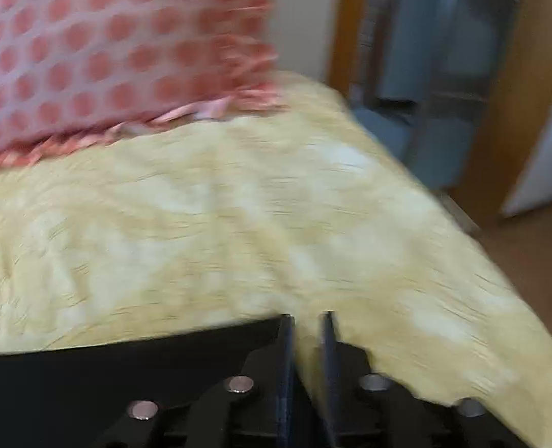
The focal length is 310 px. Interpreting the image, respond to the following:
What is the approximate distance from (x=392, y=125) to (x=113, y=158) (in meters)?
2.127

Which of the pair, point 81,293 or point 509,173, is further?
point 509,173

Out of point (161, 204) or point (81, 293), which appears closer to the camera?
point (81, 293)

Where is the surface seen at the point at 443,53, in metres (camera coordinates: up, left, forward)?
(0.619, -0.570, 0.877)

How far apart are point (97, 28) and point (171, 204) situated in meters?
0.200

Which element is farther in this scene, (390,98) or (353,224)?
(390,98)

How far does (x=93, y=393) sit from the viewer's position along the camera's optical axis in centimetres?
10.9

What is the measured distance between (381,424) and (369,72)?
2.443 meters

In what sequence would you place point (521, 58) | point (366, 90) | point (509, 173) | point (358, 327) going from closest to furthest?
point (358, 327), point (521, 58), point (509, 173), point (366, 90)

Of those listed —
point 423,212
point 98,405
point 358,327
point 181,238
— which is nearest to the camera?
point 98,405

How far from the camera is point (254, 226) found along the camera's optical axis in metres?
0.192

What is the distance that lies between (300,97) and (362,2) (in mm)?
293

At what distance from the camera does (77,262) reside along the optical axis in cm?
16.6

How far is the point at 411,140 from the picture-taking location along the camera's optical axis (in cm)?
113.4

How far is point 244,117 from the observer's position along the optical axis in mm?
297

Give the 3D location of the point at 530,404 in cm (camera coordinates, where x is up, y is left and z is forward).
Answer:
(-9.3, -13.1, 10.3)

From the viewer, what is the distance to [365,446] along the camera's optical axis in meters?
0.060

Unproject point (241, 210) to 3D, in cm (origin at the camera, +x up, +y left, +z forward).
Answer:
(0.9, 2.2, 20.2)

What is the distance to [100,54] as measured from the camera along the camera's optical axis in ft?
0.763

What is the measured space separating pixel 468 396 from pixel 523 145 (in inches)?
51.58

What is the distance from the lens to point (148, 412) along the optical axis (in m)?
0.065

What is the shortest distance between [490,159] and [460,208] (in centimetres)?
30.9

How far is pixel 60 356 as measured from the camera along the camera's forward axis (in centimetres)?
12.1
